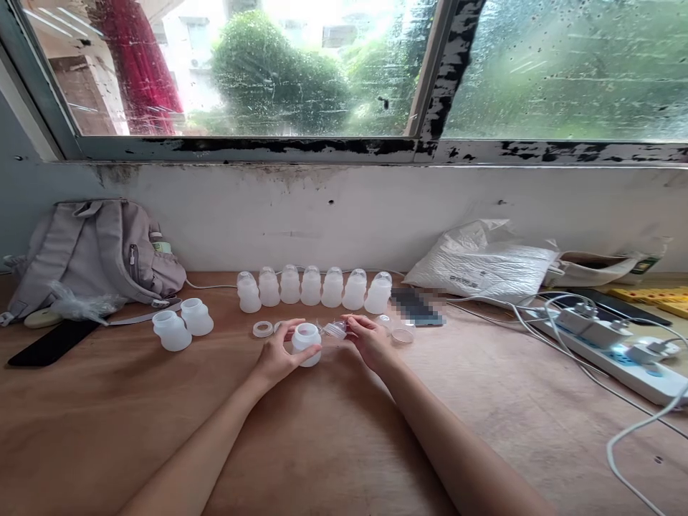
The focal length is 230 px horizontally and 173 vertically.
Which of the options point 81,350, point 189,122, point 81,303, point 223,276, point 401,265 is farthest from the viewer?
point 189,122

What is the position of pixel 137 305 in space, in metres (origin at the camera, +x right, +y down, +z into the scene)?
(-0.519, 0.160, 0.478)

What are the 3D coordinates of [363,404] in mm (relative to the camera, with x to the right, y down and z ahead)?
(26, 295, 358)

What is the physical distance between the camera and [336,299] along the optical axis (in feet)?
1.867

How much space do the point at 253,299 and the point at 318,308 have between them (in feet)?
0.548

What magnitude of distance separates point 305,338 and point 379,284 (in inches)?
9.49

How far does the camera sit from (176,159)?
1.706 feet

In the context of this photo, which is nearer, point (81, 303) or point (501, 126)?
point (81, 303)

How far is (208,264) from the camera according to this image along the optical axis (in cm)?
65.8

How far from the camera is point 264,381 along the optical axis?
0.297 meters

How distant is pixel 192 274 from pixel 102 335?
317mm

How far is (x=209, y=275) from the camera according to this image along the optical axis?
0.683 metres

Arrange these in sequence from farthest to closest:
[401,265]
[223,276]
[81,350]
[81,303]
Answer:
[401,265] → [223,276] → [81,303] → [81,350]

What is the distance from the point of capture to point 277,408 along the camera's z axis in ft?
1.073

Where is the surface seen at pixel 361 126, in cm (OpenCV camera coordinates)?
(3.6, -42.5, 57.9)

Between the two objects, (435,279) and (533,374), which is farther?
(435,279)

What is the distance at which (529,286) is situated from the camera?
63.1cm

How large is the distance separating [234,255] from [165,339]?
0.362 m

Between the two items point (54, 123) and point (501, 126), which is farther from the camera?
point (501, 126)

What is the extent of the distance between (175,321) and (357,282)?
0.386 metres

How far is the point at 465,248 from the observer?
765mm

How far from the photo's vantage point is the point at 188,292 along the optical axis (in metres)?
0.553

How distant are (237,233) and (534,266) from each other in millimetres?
787
